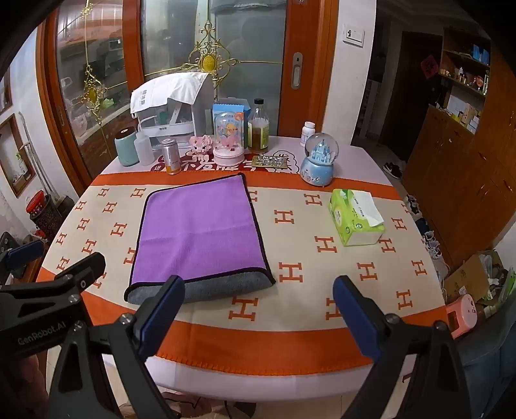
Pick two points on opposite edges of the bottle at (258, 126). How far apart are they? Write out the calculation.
Real size ~ 7.2 cm
Endpoints: (247, 126), (269, 126)
Size in pixels = 269 - 247 = 22 px
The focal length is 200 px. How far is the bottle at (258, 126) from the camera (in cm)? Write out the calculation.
Distance = focal length * real size / size in pixels = 200 * 7.2 / 22 = 65.5 cm
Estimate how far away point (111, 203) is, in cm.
49.6
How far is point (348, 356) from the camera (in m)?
0.262
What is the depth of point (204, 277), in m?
0.343
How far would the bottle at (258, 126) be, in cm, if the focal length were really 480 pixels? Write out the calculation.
Distance = focal length * real size / size in pixels = 480 * 7.2 / 22 = 157.1 cm
